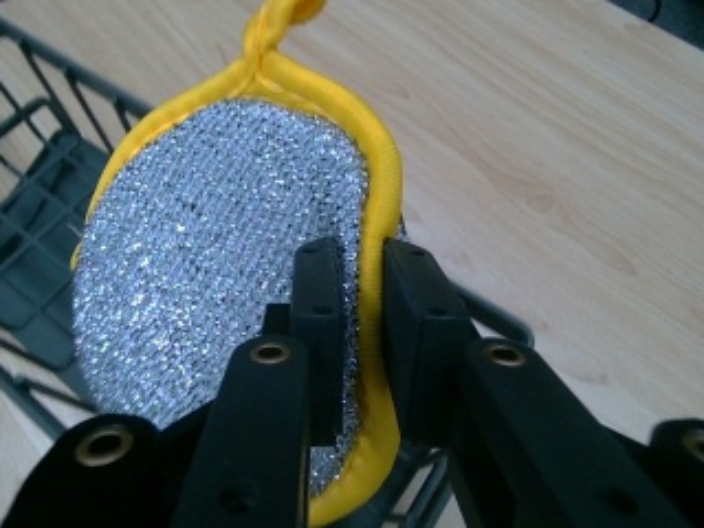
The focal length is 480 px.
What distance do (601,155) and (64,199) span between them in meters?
0.29

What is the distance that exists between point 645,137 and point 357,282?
267 mm

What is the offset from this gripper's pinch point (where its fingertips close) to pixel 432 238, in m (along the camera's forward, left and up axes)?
(0.143, -0.041, 0.020)

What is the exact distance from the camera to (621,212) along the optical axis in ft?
0.88

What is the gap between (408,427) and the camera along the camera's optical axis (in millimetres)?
82

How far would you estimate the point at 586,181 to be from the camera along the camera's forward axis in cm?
27.7

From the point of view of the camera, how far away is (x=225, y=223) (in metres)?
0.12

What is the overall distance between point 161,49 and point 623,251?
31.2cm

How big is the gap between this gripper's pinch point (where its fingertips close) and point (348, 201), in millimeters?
21

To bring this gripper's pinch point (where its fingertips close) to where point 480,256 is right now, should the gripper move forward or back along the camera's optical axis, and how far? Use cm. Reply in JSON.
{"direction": "forward", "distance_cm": 13.9}

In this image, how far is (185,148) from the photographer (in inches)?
4.82

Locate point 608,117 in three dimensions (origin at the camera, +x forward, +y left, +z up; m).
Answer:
(0.300, -0.155, 0.089)

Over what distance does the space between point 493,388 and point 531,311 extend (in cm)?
18.5

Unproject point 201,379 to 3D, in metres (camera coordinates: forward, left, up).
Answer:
(0.110, 0.036, -0.027)

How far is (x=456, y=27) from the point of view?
0.34 m

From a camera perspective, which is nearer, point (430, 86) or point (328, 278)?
point (328, 278)

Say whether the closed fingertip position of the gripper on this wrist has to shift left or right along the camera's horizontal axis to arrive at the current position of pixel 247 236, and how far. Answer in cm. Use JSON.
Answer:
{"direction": "left", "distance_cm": 2.7}

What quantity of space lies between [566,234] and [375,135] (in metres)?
0.18

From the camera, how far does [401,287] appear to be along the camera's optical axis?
0.286 feet

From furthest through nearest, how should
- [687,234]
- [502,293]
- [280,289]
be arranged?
1. [687,234]
2. [502,293]
3. [280,289]

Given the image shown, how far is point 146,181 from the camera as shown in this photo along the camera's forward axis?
12.4 cm

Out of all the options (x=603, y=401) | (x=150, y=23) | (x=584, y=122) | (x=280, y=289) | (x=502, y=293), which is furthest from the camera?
(x=150, y=23)

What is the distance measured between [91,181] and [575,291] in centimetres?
24.4

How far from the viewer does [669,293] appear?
0.25 m

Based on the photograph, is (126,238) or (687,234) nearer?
(126,238)

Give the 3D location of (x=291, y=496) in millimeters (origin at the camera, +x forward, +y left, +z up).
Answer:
(48, 6, -24)

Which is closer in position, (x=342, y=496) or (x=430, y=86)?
(x=342, y=496)
